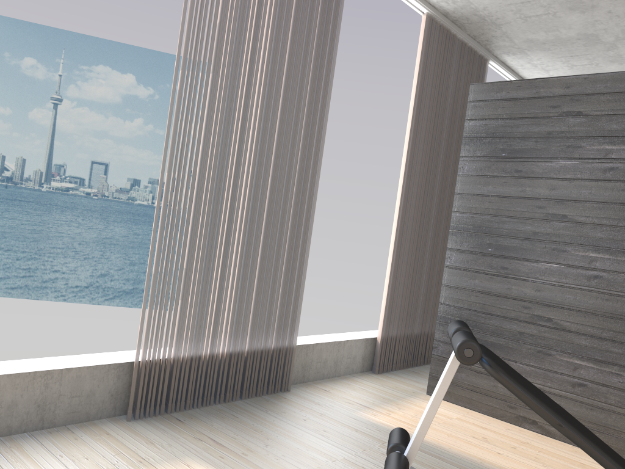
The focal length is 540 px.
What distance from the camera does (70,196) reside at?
97.5ft

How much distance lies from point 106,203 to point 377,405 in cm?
2964

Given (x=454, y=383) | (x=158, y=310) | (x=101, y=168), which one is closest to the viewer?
(x=158, y=310)

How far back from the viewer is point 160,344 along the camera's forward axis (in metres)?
2.63

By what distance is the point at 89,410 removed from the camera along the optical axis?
2475 millimetres

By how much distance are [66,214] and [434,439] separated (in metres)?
30.4

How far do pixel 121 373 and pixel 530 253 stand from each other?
2429 mm

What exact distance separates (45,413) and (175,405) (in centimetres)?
64

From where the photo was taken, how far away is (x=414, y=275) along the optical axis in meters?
4.30

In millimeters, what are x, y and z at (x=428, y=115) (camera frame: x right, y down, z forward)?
(902, -921, 4198)

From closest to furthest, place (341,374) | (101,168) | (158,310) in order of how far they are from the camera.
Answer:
(158,310)
(341,374)
(101,168)

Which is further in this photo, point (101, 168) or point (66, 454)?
point (101, 168)

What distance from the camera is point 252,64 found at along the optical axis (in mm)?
2876

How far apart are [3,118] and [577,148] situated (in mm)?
31488

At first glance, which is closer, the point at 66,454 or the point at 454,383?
the point at 66,454

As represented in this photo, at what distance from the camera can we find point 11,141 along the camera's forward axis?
2870cm

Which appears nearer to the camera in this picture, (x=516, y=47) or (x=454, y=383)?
(x=454, y=383)

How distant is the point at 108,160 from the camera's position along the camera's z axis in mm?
30223

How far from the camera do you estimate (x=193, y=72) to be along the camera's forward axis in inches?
102

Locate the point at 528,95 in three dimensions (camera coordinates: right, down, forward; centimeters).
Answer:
(136, -88, 341)

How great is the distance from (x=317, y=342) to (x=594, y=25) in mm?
3034

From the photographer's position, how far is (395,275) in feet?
13.5

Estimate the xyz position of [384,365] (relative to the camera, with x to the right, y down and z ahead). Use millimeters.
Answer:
(551, 998, 4126)
